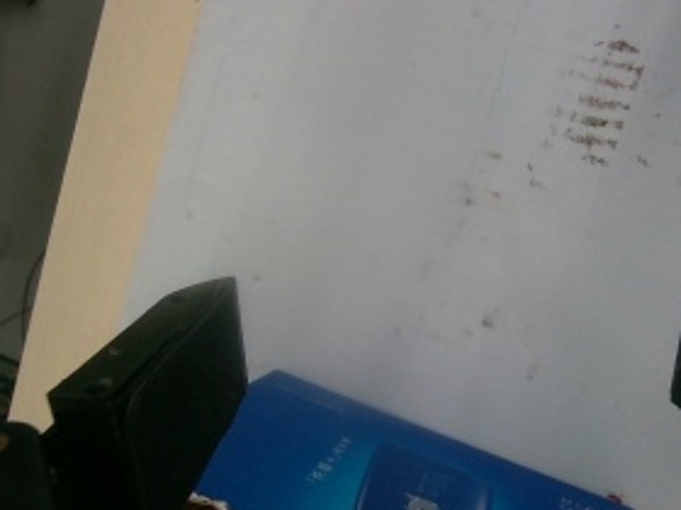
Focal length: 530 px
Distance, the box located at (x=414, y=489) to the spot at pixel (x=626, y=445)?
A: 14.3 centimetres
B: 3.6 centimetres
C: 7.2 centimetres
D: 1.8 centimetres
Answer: A: 14.3 centimetres
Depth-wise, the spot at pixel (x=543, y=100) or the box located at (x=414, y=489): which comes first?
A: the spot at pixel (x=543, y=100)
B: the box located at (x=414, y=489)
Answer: B: the box located at (x=414, y=489)
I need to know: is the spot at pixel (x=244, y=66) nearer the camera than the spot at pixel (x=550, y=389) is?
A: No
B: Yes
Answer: A: No
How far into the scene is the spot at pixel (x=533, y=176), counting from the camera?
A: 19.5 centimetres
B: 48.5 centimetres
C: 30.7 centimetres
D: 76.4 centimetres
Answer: C: 30.7 centimetres
